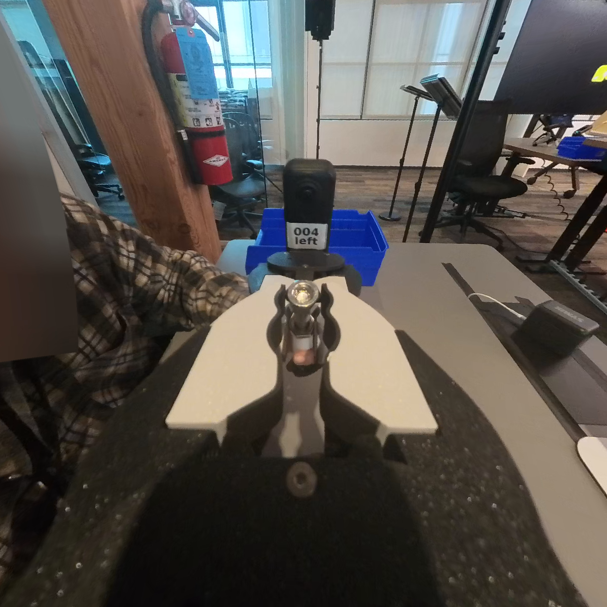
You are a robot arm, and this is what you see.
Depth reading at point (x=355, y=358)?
It's 8.1 centimeters away.

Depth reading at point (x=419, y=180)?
It's 186.4 centimeters away.

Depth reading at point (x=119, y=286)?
It's 37.0 centimeters away.

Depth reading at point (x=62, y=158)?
It's 209.7 centimeters away.

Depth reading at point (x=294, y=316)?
It's 13.9 centimeters away.

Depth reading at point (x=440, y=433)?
It's 6.2 centimeters away.

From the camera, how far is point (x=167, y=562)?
I'd say 3.9 centimeters.

